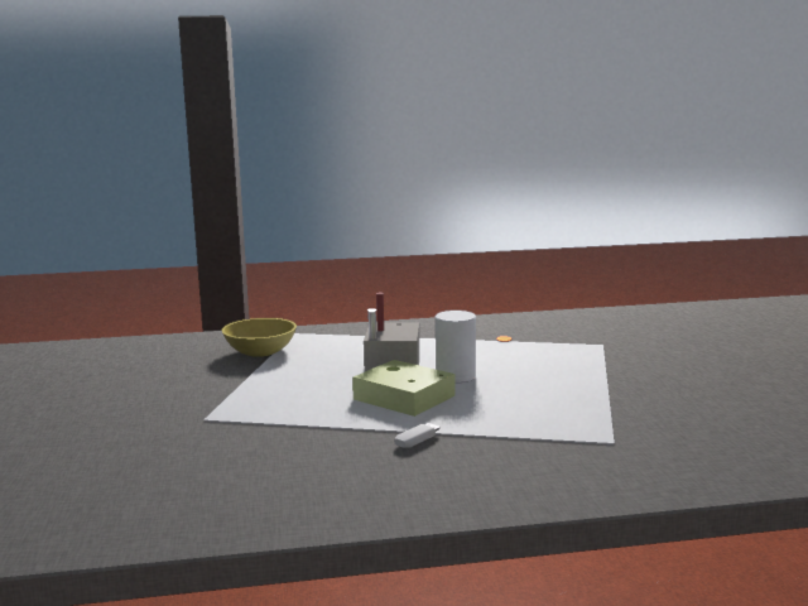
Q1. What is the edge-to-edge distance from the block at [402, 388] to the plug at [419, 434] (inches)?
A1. 1.5 inches

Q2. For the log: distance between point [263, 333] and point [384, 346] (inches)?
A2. 8.6 inches

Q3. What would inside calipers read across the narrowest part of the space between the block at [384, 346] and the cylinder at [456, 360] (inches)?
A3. 0.8 inches

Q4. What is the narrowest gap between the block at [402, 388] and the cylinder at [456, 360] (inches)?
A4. 1.1 inches

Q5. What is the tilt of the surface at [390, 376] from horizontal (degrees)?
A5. 3 degrees

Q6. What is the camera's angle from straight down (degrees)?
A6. 75 degrees

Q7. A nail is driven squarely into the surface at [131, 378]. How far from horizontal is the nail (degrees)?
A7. 90 degrees

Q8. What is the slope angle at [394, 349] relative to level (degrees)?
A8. 90 degrees

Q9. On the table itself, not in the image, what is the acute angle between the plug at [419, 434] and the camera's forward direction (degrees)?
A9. 42 degrees

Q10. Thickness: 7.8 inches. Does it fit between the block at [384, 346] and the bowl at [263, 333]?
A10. no

